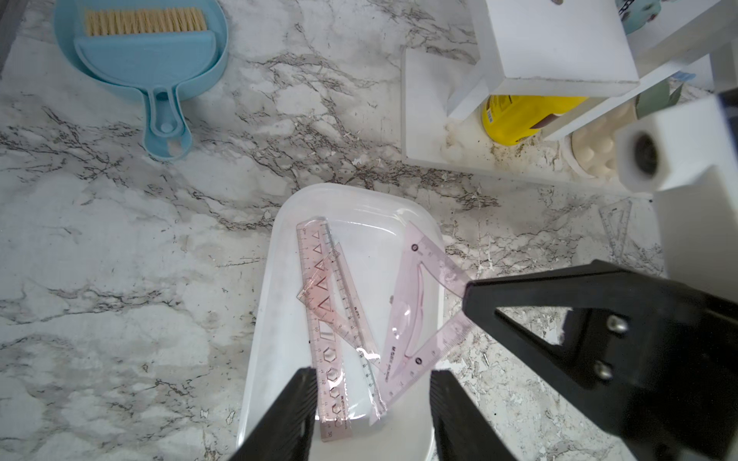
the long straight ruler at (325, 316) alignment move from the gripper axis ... 5 cm to the left / 11 cm down
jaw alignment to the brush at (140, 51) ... 23 cm to the left / 13 cm up
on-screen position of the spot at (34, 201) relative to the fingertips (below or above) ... above
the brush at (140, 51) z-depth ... 26 cm
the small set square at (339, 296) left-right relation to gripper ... left
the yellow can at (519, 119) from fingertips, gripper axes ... 18 cm to the right / 6 cm up / 28 cm forward
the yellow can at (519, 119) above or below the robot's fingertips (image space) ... above
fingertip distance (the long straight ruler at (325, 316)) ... 19 cm
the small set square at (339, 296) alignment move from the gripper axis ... 3 cm to the left / 10 cm down
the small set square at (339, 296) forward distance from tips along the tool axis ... 16 cm
